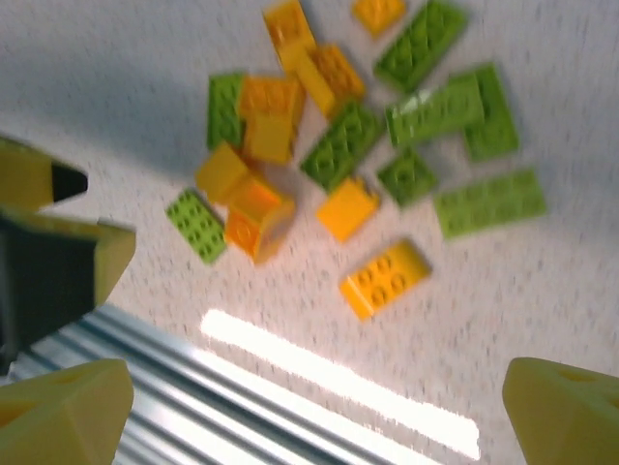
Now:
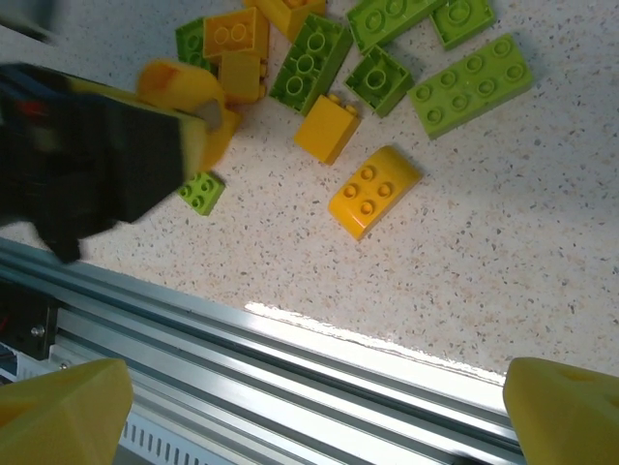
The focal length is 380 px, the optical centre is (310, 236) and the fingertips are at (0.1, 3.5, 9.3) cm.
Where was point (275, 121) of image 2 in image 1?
[297, 189]
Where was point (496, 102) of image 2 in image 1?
[509, 221]
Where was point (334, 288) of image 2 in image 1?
[330, 359]
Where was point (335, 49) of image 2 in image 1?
[368, 138]
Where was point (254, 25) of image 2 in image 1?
[293, 95]
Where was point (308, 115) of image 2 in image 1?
[332, 194]
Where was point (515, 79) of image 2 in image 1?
[530, 208]
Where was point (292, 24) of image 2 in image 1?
[331, 105]
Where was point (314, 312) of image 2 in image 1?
[303, 377]
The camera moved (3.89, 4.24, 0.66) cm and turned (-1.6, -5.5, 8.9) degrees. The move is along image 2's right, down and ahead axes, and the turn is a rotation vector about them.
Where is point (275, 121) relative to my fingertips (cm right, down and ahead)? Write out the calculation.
Same point in image 1: (297, 189)
Lens distortion: small
Without the rotation = (297, 189) rotated by (1.6, 5.5, -8.9) degrees = (325, 178)
Disparity in y = 178 - 121 = 57 px
Pixels from centre = 178 - 236 = -58 px
Depth = (focal length * move down - pixels from centre * move ahead) / disparity = (380 * 4.24 - (-58) * 0.66) / 57 = (1611.2 - (-38.28)) / 57 = 1649.48 / 57 = 28.9 cm
Right of the camera = (x - centre x) * depth / focal length = (275 - 310) * 28.9 / 380 = -2.7 cm
Down from the camera = (y - centre y) * depth / focal length = (121 - 236) * 28.9 / 380 = -8.7 cm
Offset = (right, down, depth) - fingertips = (-2.7, -8.7, 28.9) - (0.1, 3.5, 9.3) = (-2.8, -12.2, 19.6) cm
Between the fingers? no
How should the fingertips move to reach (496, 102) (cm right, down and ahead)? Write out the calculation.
Same point in image 1: (509, 221)
Lens distortion: small
Without the rotation = (509, 221) rotated by (1.6, 5.5, -8.9) degrees = (553, 174)
Disparity in y = 174 - 102 = 72 px
Pixels from centre = 174 - 236 = -62 px
Depth = (focal length * move down - pixels from centre * move ahead) / disparity = (380 * 4.24 - (-62) * 0.66) / 72 = (1611.2 - (-40.92)) / 72 = 1652.12 / 72 = 22.9 cm
Right of the camera = (x - centre x) * depth / focal length = (496 - 310) * 22.9 / 380 = 11.2 cm
Down from the camera = (y - centre y) * depth / focal length = (102 - 236) * 22.9 / 380 = -8.1 cm
Offset = (right, down, depth) - fingertips = (11.2, -8.1, 22.9) - (0.1, 3.5, 9.3) = (11.1, -11.6, 13.6) cm
Between the fingers? no
